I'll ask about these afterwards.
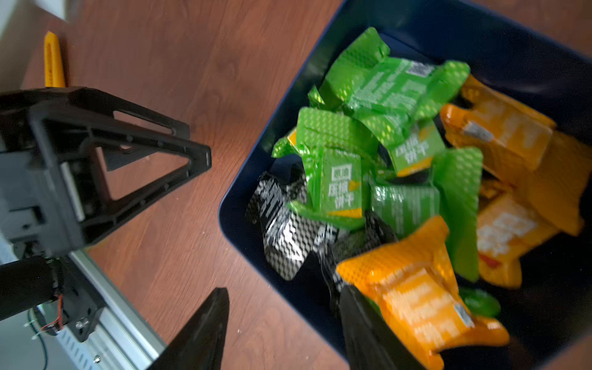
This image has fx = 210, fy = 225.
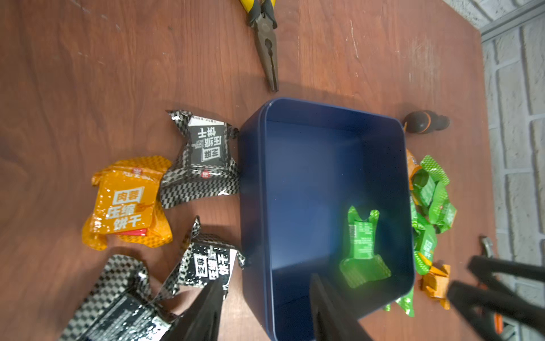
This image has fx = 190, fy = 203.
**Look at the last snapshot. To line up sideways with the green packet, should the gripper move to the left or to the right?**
right

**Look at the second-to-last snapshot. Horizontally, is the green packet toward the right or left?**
right

